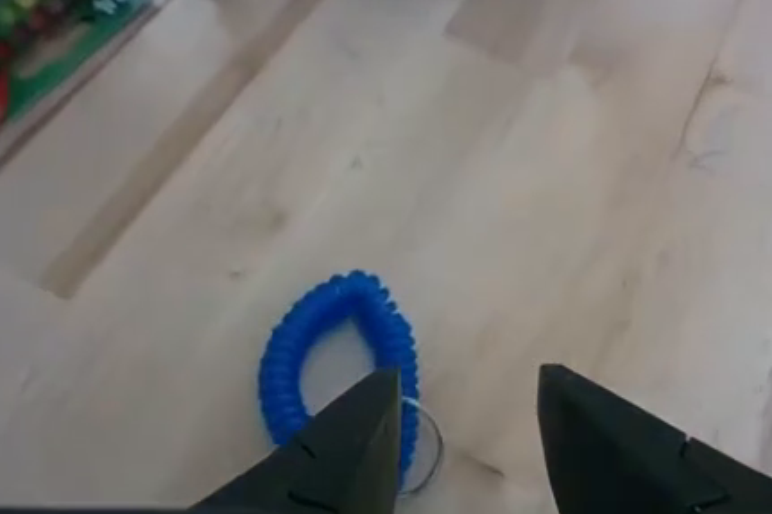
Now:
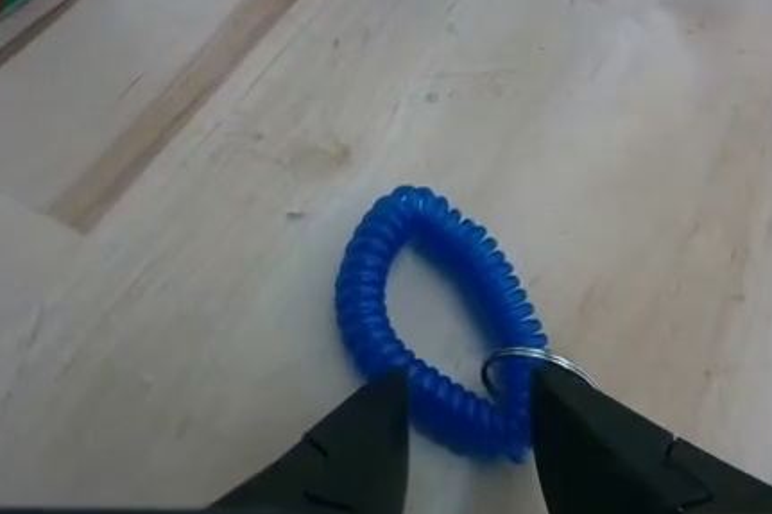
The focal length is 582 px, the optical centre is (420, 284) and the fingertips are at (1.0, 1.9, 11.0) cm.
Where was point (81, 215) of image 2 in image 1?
[66, 283]
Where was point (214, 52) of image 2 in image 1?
[176, 137]
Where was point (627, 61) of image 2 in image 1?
[537, 118]
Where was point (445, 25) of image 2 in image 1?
[374, 98]
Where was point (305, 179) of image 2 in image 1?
[247, 242]
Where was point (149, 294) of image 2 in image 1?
[116, 348]
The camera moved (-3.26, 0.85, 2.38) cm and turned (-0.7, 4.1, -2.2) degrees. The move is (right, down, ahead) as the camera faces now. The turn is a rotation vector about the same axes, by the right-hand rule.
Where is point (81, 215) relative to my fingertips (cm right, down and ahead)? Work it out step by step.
Same point in image 1: (66, 283)
Lens distortion: small
Without the rotation = (66, 283) rotated by (0.7, -4.1, 2.2) degrees = (7, 261)
Shift in x = 7 − 81 = -74 px
Pixels from centre = 7 − 420 = -413 px
Depth = (focal length × move right − pixels from centre × move ahead) / shift = (582 × (-3.26) − (-413) × 2.38) / (-74) = (-1897.32 − (-982.94)) / (-74) = -914.38 / (-74) = 12.4 cm
Right of the camera = (x − centre x) × depth / focal length = (81 − 420) × 12.4 / 582 = -7.2 cm
Down from the camera = (y − centre y) × depth / focal length = (215 − 284) × 12.4 / 582 = -1.5 cm
Offset = (right, down, depth) − fingertips = (-7.2, -1.5, 12.4) − (1.0, 1.9, 11.0) = (-8.2, -3.4, 1.4) cm
Between the fingers? no
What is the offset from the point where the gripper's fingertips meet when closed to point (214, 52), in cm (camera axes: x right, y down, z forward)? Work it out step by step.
Same point in image 1: (176, 137)
Lens distortion: small
Without the rotation = (176, 137) rotated by (0.7, -4.1, 2.2) degrees = (131, 114)
Shift in x = 131 − 214 = -83 px
Pixels from centre = 131 − 420 = -289 px
Depth = (focal length × move right − pixels from centre × move ahead) / shift = (582 × (-3.26) − (-289) × 2.38) / (-83) = (-1897.32 − (-687.82)) / (-83) = -1209.5 / (-83) = 14.6 cm
Right of the camera = (x − centre x) × depth / focal length = (214 − 420) × 14.6 / 582 = -5.2 cm
Down from the camera = (y − centre y) × depth / focal length = (52 − 284) × 14.6 / 582 = -5.8 cm
Offset = (right, down, depth) − fingertips = (-5.2, -5.8, 14.6) − (1.0, 1.9, 11.0) = (-6.2, -7.7, 3.6) cm
Between the fingers? no
